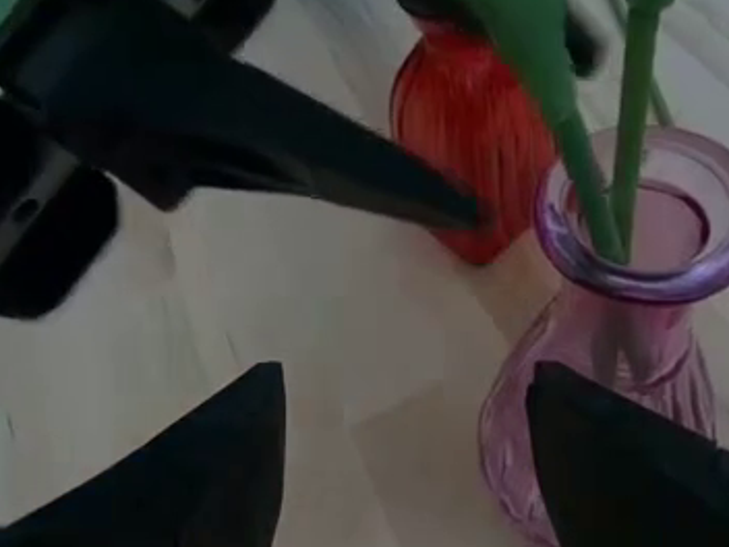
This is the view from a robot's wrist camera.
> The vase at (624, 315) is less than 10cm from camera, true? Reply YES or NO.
NO
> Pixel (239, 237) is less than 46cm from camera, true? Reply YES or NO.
YES
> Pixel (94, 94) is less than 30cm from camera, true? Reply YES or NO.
YES
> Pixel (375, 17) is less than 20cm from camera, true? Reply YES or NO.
NO
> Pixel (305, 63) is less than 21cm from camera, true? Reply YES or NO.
NO
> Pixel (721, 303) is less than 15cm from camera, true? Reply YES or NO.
NO
